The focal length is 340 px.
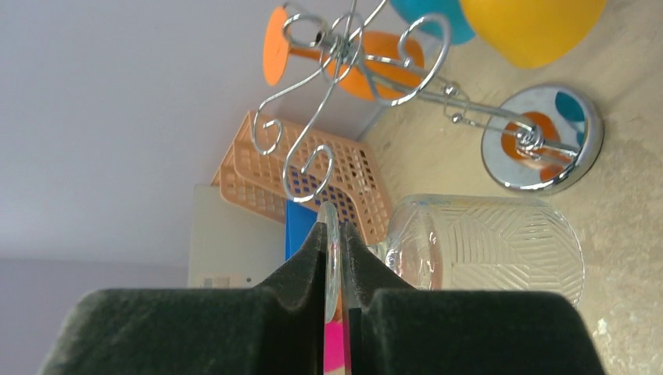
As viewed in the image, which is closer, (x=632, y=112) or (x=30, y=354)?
(x=632, y=112)

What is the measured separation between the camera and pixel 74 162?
0.64m

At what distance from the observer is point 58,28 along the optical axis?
1.499ft

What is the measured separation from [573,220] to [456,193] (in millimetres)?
171

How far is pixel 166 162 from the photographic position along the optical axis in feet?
2.26

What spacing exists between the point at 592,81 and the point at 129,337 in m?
0.52

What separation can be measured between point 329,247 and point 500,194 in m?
0.44

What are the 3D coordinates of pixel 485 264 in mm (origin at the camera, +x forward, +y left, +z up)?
(141, -62, -30)

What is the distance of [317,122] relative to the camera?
718 mm

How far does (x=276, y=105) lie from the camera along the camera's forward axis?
2.149ft

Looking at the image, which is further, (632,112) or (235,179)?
(235,179)

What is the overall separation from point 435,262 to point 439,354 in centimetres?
11.4

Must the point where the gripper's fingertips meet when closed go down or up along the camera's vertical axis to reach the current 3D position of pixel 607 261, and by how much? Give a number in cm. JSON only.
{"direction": "down", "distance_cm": 5.9}

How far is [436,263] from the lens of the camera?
138mm

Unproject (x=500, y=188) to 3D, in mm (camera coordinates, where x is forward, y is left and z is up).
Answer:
(479, -231, 6)

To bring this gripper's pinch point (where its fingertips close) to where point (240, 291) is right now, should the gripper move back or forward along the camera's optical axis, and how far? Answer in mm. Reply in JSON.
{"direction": "back", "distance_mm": 116}

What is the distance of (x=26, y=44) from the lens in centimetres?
46.3

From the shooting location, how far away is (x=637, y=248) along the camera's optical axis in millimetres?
345

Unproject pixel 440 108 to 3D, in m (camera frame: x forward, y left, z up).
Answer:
(0.593, -0.180, 0.149)

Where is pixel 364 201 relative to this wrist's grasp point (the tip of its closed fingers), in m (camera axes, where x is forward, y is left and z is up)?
(0.479, -0.051, 0.000)

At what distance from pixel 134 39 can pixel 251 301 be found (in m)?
0.59

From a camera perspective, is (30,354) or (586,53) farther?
(30,354)

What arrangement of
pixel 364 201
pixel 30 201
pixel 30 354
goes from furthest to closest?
pixel 30 354
pixel 30 201
pixel 364 201

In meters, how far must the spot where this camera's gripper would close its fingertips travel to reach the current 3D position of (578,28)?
0.28

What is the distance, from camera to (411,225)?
154mm

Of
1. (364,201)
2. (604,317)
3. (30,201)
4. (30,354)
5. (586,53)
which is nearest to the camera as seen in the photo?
(604,317)

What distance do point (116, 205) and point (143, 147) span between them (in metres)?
0.21
